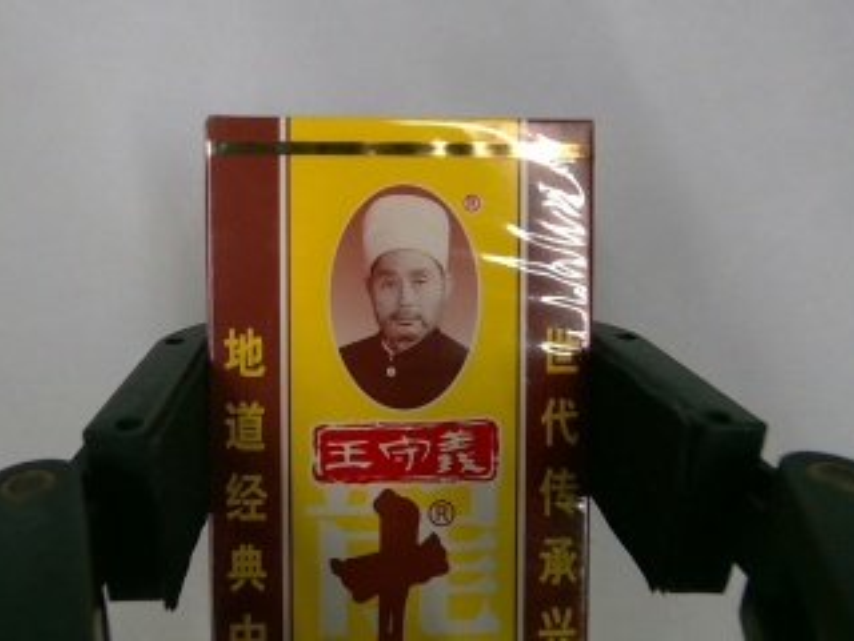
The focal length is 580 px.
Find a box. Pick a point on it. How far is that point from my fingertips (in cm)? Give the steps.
Where the fingertips would meet: pixel (391, 354), depth ≈ 11.2 cm
Box: pixel (398, 225), depth ≈ 8.3 cm
Forward = object depth − fingertip depth = 8.3 − 11.2 = -2.9 cm
Right of the fingertips ≈ -0.1 cm
Down from the fingertips ≈ -2.0 cm
Total distance = √(forward² + right² + down²) = √((-2.9)² + (-0.1)² + (-2.0)²) = 3.5 cm
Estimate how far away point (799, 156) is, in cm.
12.7
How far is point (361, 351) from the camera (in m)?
0.09
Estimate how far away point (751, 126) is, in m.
0.13
